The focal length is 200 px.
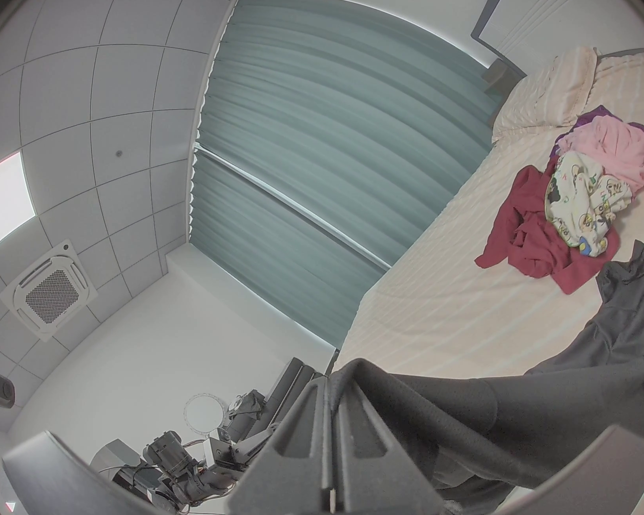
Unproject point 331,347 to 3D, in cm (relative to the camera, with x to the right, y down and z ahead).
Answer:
(13.6, 130.5, 279.1)

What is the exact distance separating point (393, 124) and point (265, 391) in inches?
122.42

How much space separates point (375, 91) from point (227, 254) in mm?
2570

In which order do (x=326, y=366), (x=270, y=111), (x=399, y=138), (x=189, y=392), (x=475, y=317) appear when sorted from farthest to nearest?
(x=326, y=366) → (x=189, y=392) → (x=270, y=111) → (x=399, y=138) → (x=475, y=317)

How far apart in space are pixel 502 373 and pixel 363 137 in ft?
5.399

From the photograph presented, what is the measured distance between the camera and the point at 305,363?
2498 millimetres

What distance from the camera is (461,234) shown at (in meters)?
0.767

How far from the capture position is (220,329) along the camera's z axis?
2.565 m

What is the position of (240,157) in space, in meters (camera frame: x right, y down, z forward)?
(-0.837, -1.041, 1.931)

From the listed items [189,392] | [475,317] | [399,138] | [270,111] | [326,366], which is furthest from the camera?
[326,366]

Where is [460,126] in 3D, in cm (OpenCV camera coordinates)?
(97.9, -95.2, 114.4)

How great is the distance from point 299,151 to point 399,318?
1.567 meters

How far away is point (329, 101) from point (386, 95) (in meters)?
0.440

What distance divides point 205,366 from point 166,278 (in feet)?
5.040

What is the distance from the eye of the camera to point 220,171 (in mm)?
2113

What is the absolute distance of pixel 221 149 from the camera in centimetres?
196.6

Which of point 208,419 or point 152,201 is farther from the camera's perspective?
point 152,201

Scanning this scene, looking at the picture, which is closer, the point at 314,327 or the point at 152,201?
the point at 152,201

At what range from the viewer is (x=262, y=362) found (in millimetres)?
2486

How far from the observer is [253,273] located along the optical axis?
2.712m

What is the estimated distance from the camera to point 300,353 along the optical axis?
100.82 inches

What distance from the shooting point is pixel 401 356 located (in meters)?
0.632

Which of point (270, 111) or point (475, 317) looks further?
point (270, 111)
